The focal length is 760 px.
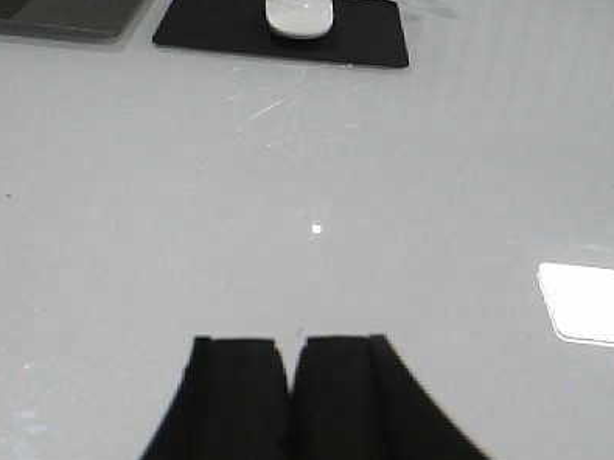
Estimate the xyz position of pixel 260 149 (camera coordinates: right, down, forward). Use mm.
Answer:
(-30, -51, 482)

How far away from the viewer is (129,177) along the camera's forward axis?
442 millimetres

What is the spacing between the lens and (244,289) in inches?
14.68

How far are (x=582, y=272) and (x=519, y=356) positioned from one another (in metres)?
0.082

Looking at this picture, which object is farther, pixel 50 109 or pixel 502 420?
pixel 50 109

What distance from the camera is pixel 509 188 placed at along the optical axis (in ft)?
1.553

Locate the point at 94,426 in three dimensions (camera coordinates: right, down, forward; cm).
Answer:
(-8.3, 7.6, 30.0)

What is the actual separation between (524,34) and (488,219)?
319 millimetres

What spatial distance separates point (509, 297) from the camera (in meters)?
0.389

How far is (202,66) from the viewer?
57.8 cm

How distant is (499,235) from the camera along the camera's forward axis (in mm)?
432

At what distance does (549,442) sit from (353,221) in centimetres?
15.9

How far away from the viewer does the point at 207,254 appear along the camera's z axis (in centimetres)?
39.3

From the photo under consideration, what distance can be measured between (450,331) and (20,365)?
0.629 ft

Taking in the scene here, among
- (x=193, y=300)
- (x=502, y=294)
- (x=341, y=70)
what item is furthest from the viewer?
(x=341, y=70)

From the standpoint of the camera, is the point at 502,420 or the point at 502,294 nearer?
the point at 502,420

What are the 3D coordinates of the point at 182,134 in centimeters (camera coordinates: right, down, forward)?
(-8.0, -6.2, 48.9)

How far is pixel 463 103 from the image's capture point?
1.856 feet

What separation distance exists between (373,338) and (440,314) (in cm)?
26.4

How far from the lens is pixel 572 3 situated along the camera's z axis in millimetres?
780

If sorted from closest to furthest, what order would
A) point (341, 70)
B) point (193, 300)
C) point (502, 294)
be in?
point (193, 300) → point (502, 294) → point (341, 70)

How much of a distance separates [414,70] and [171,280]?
318 mm

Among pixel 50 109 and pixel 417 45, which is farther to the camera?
pixel 417 45
